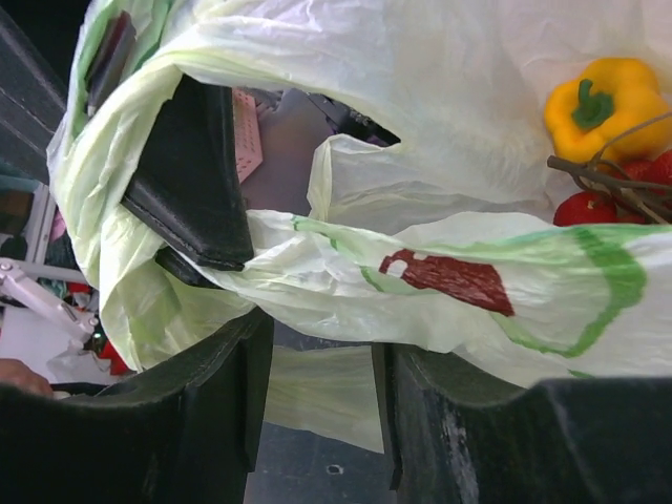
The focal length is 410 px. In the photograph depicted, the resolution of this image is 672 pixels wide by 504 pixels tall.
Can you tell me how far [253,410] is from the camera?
11.9 centimetres

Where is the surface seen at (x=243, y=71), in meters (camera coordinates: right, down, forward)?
(-0.019, -0.037, 0.082)

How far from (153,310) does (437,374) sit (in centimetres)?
7.3

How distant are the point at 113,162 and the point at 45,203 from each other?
2.121 m

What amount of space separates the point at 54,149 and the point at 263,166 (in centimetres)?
66.6

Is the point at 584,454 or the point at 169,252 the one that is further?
the point at 169,252

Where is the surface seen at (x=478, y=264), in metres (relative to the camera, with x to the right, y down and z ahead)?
(0.029, 0.002, 0.086)

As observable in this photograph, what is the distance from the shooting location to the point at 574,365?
9.7 centimetres

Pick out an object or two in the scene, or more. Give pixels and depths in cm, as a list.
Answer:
- pepper (603, 104): 28.0 cm

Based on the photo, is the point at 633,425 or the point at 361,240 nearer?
the point at 633,425

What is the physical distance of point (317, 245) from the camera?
0.093 meters

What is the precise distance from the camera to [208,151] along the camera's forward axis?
0.109m

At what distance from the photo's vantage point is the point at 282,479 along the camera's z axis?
528mm

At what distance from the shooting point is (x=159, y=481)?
0.063 metres

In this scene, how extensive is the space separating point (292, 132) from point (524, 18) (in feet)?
1.565

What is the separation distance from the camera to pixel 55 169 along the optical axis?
0.299ft

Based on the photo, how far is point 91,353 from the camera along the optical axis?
0.870 m

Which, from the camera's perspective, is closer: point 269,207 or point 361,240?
point 361,240
